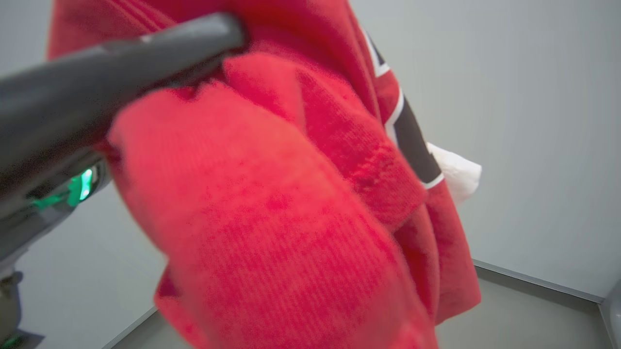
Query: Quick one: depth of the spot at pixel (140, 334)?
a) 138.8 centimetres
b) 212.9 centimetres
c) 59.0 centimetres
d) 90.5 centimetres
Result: c)
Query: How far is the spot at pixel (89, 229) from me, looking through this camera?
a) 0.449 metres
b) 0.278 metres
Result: a)
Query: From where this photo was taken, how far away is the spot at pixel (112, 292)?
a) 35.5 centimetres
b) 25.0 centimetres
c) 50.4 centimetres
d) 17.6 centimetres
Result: c)
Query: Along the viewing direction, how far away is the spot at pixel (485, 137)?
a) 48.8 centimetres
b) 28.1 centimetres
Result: a)
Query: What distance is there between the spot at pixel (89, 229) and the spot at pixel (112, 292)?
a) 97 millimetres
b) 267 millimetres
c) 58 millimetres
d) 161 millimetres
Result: d)
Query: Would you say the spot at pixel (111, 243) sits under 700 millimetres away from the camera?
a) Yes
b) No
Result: a)
